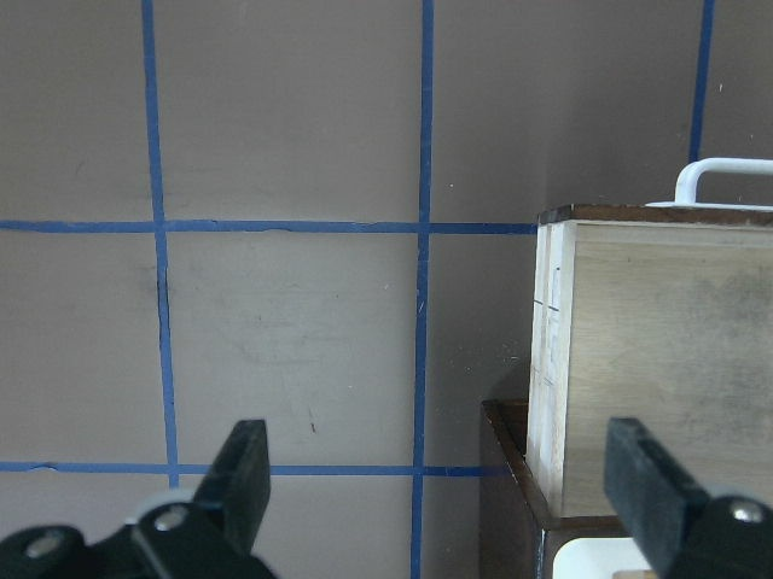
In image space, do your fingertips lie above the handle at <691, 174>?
no
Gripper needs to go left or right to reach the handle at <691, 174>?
right
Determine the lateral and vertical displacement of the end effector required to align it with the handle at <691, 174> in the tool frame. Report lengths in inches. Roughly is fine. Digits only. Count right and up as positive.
[7, 3]
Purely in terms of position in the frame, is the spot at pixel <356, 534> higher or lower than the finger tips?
lower
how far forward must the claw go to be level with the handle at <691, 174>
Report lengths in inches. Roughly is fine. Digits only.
9
